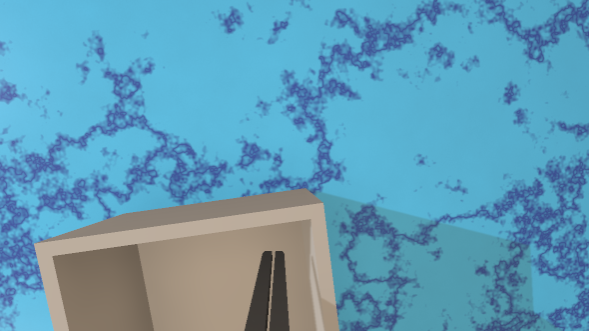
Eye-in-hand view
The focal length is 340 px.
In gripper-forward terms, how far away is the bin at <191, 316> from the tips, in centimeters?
Roughly 1.2 cm ahead of the tips.

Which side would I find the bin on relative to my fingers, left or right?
The answer is left.

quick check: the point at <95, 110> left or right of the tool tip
Easy: left.

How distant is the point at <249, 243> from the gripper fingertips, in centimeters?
Something like 6.4 cm.

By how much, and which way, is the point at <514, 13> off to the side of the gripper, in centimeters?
Approximately 14.1 cm to the right.

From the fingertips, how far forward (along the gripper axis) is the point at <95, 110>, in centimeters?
I'd say 8.7 cm.

